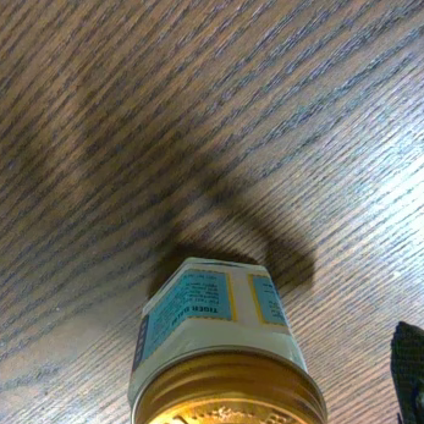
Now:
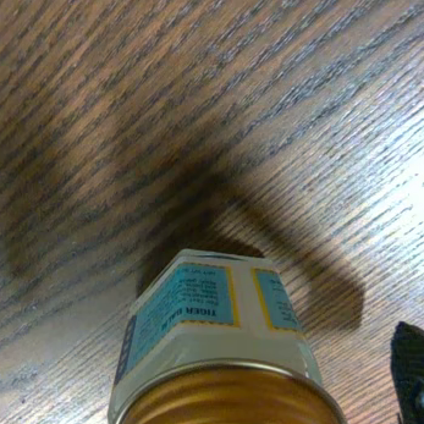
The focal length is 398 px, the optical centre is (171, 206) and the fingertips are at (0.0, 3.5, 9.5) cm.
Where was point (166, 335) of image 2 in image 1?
[176, 328]
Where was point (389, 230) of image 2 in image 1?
[366, 240]
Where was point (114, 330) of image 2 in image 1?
[128, 329]
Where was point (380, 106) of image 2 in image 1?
[355, 136]
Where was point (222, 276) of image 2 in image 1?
[223, 280]
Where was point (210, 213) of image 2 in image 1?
[211, 226]
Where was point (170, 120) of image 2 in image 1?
[177, 148]
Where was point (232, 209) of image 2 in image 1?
[231, 222]
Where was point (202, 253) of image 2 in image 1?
[205, 261]
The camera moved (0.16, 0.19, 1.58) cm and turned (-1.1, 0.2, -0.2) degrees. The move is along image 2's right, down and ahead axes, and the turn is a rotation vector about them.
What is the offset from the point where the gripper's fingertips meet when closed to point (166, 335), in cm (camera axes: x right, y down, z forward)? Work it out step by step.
Match in image 1: (176, 328)
Lens distortion: small
Without the rotation = (176, 328) rotated by (1.1, -0.2, 0.2) degrees = (174, 320)
Parallax in y = 320 - 335 = -15 px
Pixels from centre = 320 - 206 = 114 px
Depth = (focal length * move down - pixels from centre * move ahead) / parallax = (398 * 0.19 - 114 * 1.58) / (-15) = (75.62 - 180.12) / (-15) = -104.5 / (-15) = 7.0 cm
Right of the camera = (x - centre x) * depth / focal length = (166 - 171) * 7.0 / 398 = -0.1 cm
Down from the camera = (y - centre y) * depth / focal length = (335 - 206) * 7.0 / 398 = 2.3 cm
Offset = (right, down, depth) - fingertips = (-0.1, 2.3, 7.0) - (0.0, 3.5, 9.5) = (-0.1, -1.2, -2.5) cm
Between the fingers? no
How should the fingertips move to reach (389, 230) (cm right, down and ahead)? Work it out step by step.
Match in image 1: (366, 240)
Lens distortion: small
Without the rotation = (366, 240) rotated by (1.1, -0.2, 0.2) degrees = (364, 233)
Parallax in x = 364 - 389 = -25 px
Pixels from centre = 364 - 171 = 193 px
Depth = (focal length * move right - pixels from centre * move ahead) / parallax = (398 * 0.16 - 193 * 1.58) / (-25) = (63.68 - 304.94) / (-25) = -241.26 / (-25) = 9.7 cm
Right of the camera = (x - centre x) * depth / focal length = (389 - 171) * 9.7 / 398 = 5.3 cm
Down from the camera = (y - centre y) * depth / focal length = (230 - 206) * 9.7 / 398 = 0.6 cm
Offset = (right, down, depth) - fingertips = (5.3, 0.6, 9.7) - (0.0, 3.5, 9.5) = (5.3, -2.9, 0.2) cm
Between the fingers? no
